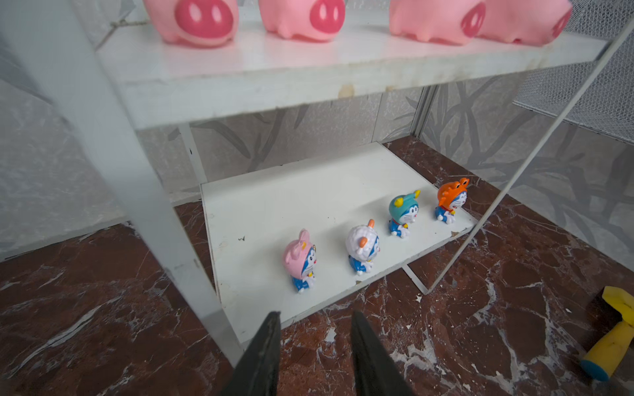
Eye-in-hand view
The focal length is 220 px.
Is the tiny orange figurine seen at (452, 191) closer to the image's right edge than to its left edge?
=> yes
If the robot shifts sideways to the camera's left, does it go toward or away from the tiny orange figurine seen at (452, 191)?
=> away from
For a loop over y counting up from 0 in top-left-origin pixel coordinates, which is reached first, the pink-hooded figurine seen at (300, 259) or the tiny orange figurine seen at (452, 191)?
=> the tiny orange figurine
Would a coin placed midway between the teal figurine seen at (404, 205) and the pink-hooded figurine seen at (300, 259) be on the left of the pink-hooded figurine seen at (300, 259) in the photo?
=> no
